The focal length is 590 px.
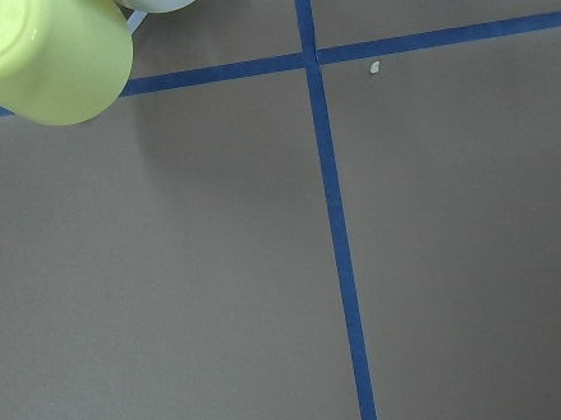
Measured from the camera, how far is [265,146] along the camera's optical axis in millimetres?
385

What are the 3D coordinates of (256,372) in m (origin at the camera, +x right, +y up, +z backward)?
(-0.016, -0.107, -0.393)

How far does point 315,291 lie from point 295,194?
0.065 metres

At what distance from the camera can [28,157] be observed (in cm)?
39.6

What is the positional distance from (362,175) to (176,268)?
0.442ft

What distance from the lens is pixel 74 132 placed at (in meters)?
0.394

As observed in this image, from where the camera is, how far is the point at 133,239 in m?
0.394

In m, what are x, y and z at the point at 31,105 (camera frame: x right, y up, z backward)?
(-0.109, 0.046, -0.270)

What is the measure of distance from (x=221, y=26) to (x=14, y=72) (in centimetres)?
17.3

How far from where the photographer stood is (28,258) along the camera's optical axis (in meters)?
0.400

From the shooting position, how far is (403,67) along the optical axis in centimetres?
37.6

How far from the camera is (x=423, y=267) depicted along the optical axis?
382 mm

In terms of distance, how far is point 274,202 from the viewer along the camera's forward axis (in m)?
0.387

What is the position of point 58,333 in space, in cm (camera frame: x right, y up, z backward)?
(-14.5, -8.1, -40.1)

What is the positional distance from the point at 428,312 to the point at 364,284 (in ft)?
0.150

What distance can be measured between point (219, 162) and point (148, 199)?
0.169 ft

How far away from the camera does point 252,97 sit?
0.384 meters

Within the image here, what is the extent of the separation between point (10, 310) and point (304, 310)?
192mm
